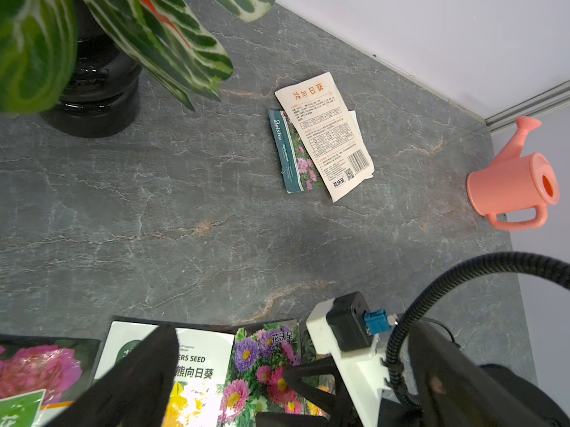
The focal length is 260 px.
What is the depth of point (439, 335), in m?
0.09
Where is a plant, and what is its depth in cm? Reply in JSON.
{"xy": [13, 11], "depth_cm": 6.8}
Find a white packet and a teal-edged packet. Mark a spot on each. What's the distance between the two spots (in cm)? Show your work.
White packet: pixel (312, 102), depth ~ 40.5 cm
Teal-edged packet: pixel (301, 176), depth ~ 36.6 cm
Difference in the image plane ~ 11.1 cm
Depth difference = 40.5 - 36.6 = 3.9 cm
Straight-line distance = sqrt(difference in the image plane**2 + depth difference**2) = sqrt(11.1**2 + 3.9**2) = 11.8 cm
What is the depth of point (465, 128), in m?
0.63
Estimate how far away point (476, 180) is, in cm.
56.0
